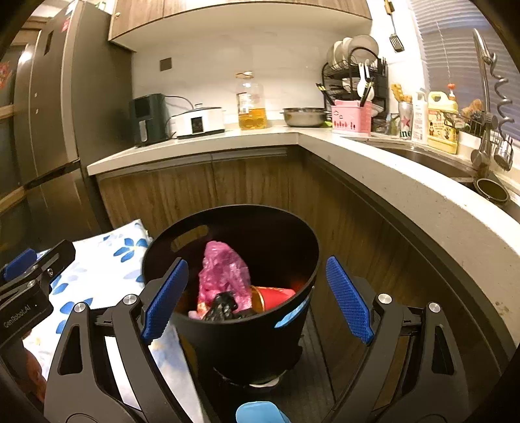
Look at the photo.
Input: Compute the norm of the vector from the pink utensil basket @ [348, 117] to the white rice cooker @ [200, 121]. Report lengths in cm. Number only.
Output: 67.7
